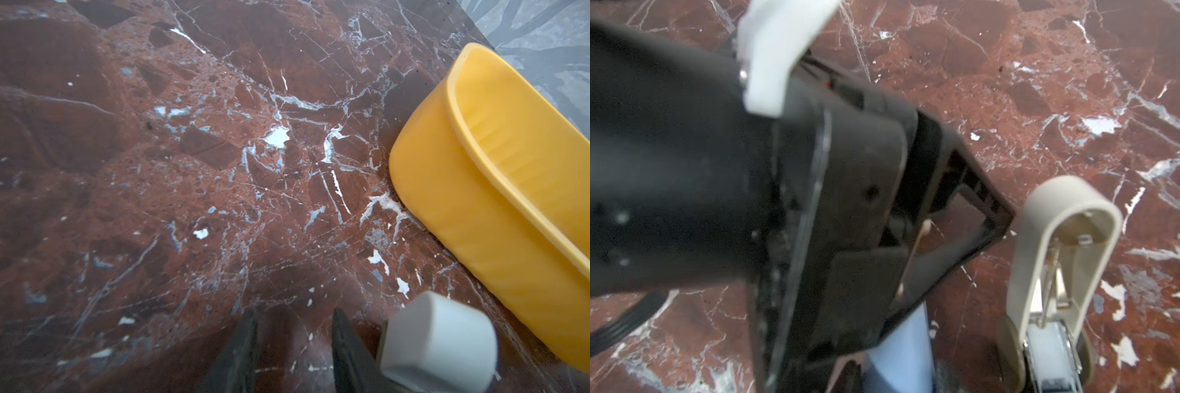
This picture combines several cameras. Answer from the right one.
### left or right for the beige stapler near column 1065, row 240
right

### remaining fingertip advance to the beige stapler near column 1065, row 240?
approx. 17 millimetres

